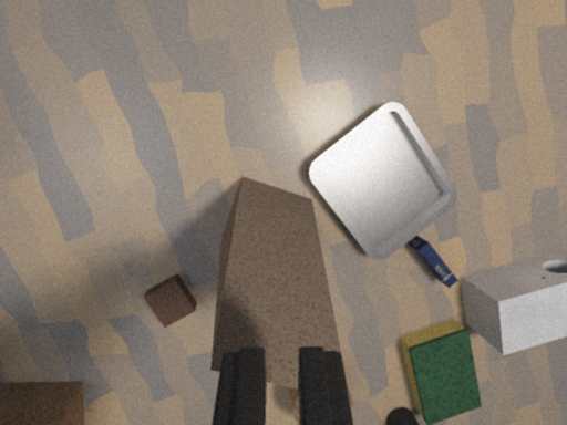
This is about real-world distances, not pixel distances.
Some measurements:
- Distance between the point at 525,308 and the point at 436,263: 3.3 inches
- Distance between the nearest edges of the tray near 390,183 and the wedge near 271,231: 0.3 inches
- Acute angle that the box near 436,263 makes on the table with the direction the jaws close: 50 deg
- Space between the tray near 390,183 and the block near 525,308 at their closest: 3.2 inches
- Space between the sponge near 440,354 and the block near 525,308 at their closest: 0.5 inches
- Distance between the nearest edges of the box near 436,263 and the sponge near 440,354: 2.0 inches
